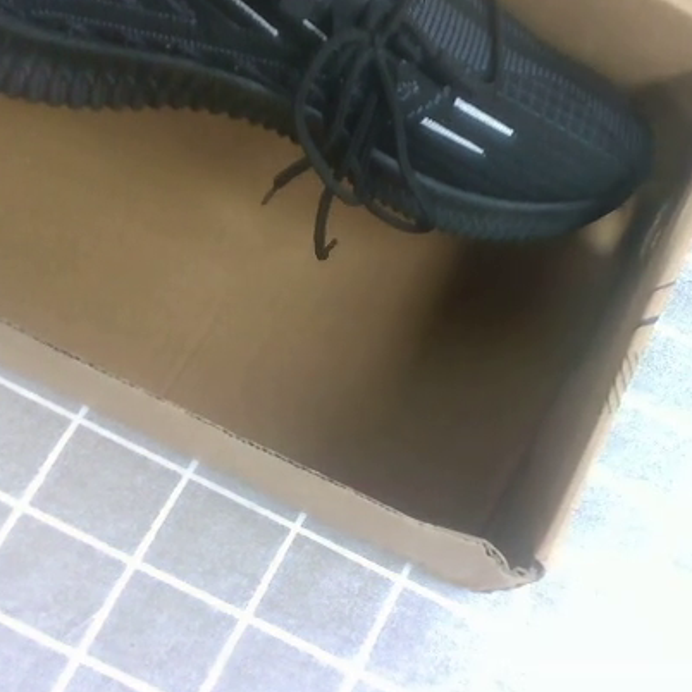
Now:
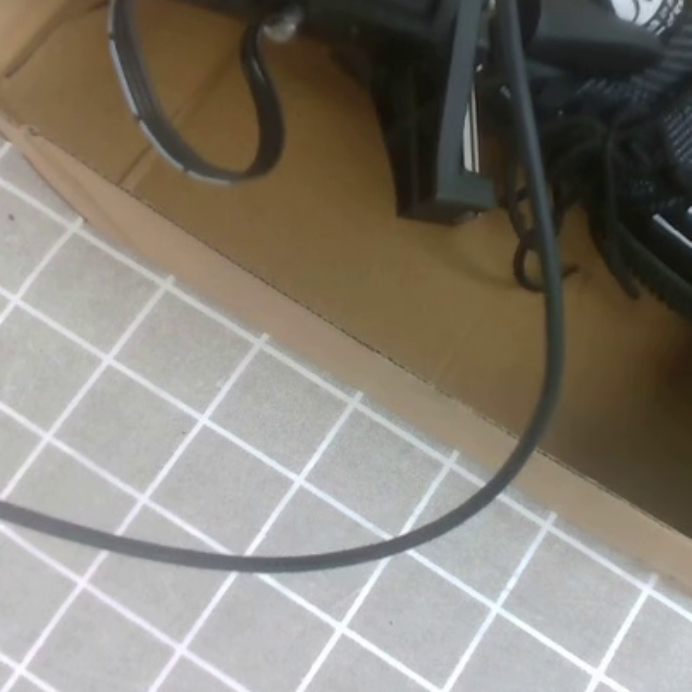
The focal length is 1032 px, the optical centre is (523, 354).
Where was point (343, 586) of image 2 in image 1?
[77, 612]
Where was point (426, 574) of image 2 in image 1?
[168, 590]
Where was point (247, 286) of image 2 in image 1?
out of view
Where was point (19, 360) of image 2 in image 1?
out of view
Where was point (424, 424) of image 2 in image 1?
[153, 434]
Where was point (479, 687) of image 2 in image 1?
out of view
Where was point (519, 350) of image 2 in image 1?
[256, 352]
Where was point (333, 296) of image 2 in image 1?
[48, 308]
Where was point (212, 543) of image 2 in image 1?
out of view
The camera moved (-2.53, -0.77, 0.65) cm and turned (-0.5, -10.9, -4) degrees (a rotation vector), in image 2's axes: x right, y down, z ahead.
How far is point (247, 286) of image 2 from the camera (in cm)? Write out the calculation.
Same point in image 1: out of view, so can't triangulate
Depth ≈ 34.8 cm
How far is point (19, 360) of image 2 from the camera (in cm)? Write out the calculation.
Same point in image 1: out of view, so can't triangulate
Depth ≈ 43.8 cm
